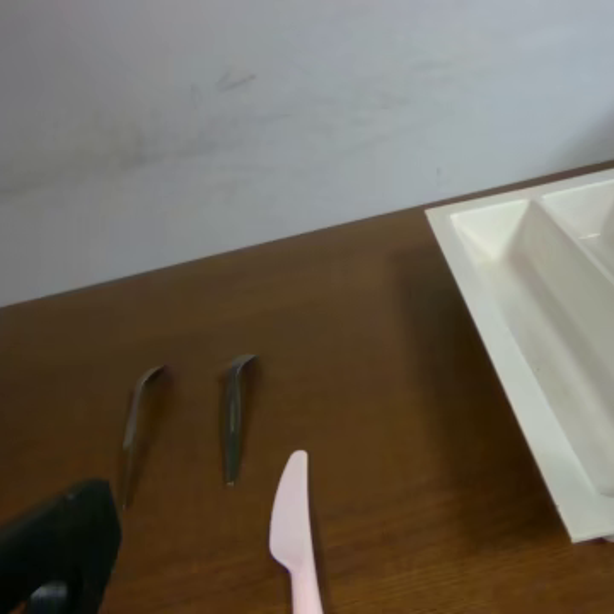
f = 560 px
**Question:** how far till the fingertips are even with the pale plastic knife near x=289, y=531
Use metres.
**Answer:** Counting only the direction the gripper points, the pale plastic knife near x=289, y=531 is ahead of the jaw tips by 0.139 metres.

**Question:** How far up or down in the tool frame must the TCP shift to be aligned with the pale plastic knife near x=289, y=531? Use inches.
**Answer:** For the arm to point straight at the pale plastic knife near x=289, y=531, its up/down shift in the end effector's frame is 6.3 inches down.

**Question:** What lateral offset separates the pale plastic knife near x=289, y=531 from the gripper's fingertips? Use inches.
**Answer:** The lateral offset of the pale plastic knife near x=289, y=531 from the gripper fingertips is 2.0 inches to the left.

